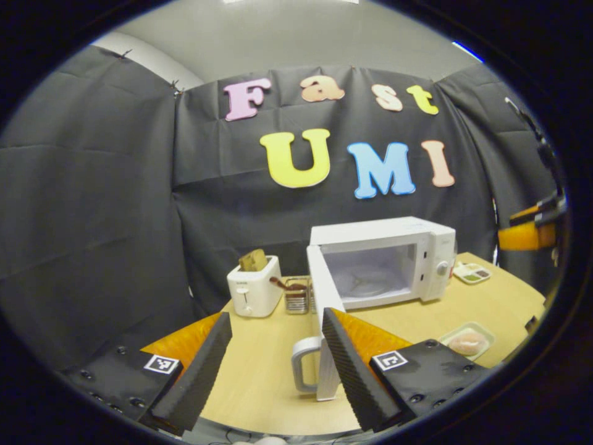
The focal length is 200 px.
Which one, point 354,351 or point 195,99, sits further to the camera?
point 195,99

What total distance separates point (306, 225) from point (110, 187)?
89.1cm

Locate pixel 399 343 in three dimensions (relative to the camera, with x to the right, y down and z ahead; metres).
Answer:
(0.061, 0.076, 0.080)

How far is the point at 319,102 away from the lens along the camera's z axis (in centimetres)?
91.7

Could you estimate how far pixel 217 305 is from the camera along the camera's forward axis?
948mm

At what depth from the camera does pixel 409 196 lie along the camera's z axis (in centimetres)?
92.0

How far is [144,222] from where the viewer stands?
0.659m

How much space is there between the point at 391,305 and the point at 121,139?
1290 millimetres

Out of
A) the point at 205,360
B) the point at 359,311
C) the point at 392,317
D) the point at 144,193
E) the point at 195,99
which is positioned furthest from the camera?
the point at 195,99

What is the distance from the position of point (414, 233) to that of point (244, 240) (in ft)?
2.393

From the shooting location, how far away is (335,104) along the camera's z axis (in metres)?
0.910

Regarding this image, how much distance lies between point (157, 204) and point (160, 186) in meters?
0.106

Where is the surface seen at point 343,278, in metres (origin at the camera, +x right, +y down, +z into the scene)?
(0.179, 0.236, 0.702)

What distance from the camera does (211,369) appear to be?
72 mm

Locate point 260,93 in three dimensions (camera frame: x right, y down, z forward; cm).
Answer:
(-18.4, -86.9, 92.3)

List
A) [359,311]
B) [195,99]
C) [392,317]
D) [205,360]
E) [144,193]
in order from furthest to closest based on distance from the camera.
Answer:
[195,99], [144,193], [359,311], [392,317], [205,360]

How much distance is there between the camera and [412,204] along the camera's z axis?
36.27 inches

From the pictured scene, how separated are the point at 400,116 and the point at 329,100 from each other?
1.468 feet

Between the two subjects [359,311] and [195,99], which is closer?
[359,311]

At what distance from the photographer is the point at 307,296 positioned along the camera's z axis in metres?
0.583

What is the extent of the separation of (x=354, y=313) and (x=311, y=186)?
0.648 metres

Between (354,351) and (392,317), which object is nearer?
(354,351)

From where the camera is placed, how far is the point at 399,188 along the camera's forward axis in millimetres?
918
